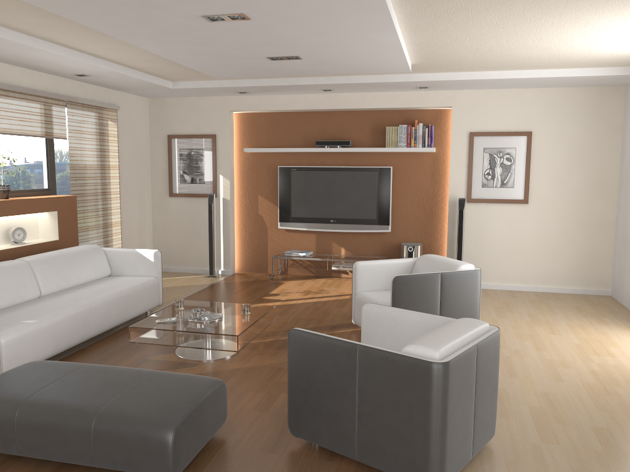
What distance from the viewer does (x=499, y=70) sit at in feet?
19.5

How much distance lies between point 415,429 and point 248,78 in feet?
16.6

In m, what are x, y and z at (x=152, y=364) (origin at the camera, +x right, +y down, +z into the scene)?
(-1.26, 1.00, 4.24)

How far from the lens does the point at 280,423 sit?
3268 mm

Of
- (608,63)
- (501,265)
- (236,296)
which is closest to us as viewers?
(608,63)

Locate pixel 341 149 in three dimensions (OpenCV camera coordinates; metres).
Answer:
(0.35, -1.16, 7.31)

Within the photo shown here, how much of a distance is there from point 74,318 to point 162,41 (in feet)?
7.65

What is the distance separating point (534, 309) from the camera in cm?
599

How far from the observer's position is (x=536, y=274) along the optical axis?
6871 mm

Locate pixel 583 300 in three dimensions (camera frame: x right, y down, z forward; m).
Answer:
(3.15, 0.76, 6.40)

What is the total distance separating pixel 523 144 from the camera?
6.72 meters

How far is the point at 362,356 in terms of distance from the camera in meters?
2.67

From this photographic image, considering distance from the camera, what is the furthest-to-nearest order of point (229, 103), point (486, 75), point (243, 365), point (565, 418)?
1. point (229, 103)
2. point (486, 75)
3. point (243, 365)
4. point (565, 418)

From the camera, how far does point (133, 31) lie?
4.00m

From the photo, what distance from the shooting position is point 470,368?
8.69ft

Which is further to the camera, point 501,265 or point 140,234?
point 140,234

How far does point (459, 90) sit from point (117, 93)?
4.38m

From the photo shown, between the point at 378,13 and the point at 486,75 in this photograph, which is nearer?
the point at 378,13

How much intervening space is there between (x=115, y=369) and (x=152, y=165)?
5218mm

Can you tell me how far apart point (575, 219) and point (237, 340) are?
4.72 m

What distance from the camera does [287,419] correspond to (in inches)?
131

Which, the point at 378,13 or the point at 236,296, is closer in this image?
the point at 378,13

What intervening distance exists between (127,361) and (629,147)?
5.75 metres
